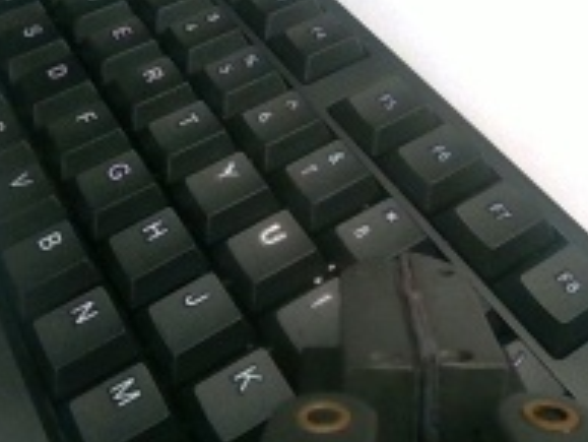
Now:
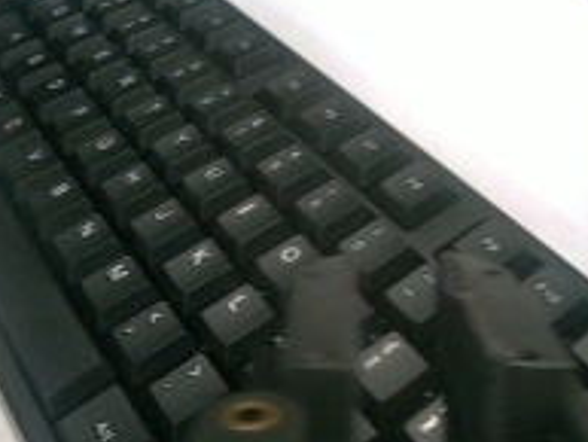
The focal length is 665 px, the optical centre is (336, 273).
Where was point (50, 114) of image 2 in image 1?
[46, 116]
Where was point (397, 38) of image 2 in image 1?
[514, 27]
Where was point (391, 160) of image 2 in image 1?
[531, 234]
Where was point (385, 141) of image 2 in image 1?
[522, 204]
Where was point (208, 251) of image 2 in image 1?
[261, 369]
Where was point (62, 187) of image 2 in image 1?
[54, 235]
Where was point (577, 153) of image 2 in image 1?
out of view
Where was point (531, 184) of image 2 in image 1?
out of view
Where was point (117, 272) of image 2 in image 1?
[124, 391]
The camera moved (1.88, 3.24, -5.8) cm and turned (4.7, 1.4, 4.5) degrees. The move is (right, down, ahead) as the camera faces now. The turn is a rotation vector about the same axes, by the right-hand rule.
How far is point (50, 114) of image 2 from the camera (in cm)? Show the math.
In image 1: (46, 116)
Lens distortion: small
Corrected for the turn = (46, 116) rotated by (-4.7, -1.4, -4.5) degrees = (22, 195)
Parallax in y = 195 − 114 = 81 px
Pixels from centre = 195 − 273 = -78 px
Depth = (focal length × move down − pixels from centre × move ahead) / parallax = (665 × 3.24 − (-78) × (-5.8)) / 81 = (2154.6 − 452.4) / 81 = 1702.2 / 81 = 21.0 cm
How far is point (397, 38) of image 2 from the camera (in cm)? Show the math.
In image 1: (514, 27)
Lens distortion: small
Corrected for the turn = (514, 27) rotated by (-4.7, -1.4, -4.5) degrees = (475, 76)
Parallax in x = 475 − 397 = 78 px
Pixels from centre = 475 − 336 = 139 px
Depth = (focal length × move right − pixels from centre × move ahead) / parallax = (665 × 1.88 − 139 × (-5.8)) / 78 = (1250.2 − (-806.2)) / 78 = 2056.4 / 78 = 26.4 cm
